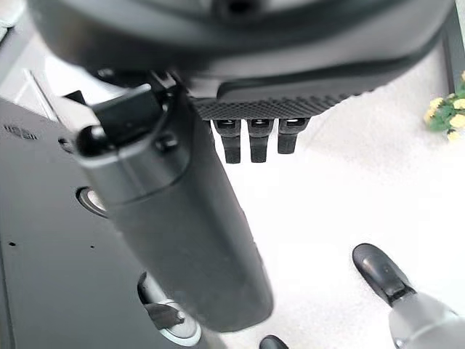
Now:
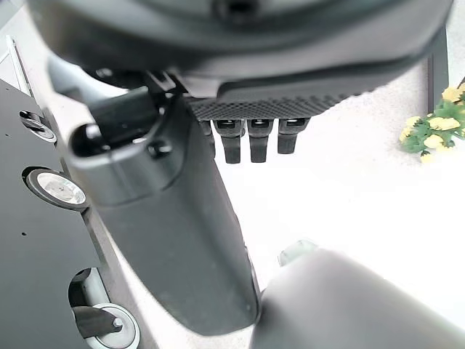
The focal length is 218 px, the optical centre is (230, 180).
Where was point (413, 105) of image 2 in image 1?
[433, 86]
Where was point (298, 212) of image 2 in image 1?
[336, 198]
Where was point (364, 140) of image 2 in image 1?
[390, 125]
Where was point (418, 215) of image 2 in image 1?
[451, 187]
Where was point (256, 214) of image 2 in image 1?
[295, 204]
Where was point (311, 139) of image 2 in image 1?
[338, 130]
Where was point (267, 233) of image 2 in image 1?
[308, 221]
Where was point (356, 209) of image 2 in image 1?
[392, 188]
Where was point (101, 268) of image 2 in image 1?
hidden
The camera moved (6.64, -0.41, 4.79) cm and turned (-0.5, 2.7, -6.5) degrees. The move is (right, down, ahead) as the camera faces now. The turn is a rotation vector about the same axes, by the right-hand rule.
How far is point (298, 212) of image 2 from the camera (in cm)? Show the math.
Same point in image 1: (336, 198)
Lens distortion: small
Corrected for the turn = (336, 198) rotated by (0.5, -2.7, 6.5) degrees = (321, 207)
Disparity in x = 321 − 298 = 23 px
Pixels from centre = 321 − 230 = 91 px
Depth = (focal length × move right − pixels from centre × move ahead) ÷ disparity = (218 × 6.64 − 91 × 4.79) ÷ 23 = (1447.52 − 435.89) ÷ 23 = 1011.63 ÷ 23 = 44.0 cm
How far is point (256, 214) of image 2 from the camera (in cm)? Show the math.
Same point in image 1: (295, 204)
Lens distortion: small
Corrected for the turn = (295, 204) rotated by (0.5, -2.7, 6.5) degrees = (281, 208)
Disparity in x = 281 − 256 = 25 px
Pixels from centre = 281 − 230 = 51 px
Depth = (focal length × move right − pixels from centre × move ahead) ÷ disparity = (218 × 6.64 − 51 × 4.79) ÷ 25 = (1447.52 − 244.29) ÷ 25 = 1203.23 ÷ 25 = 48.1 cm
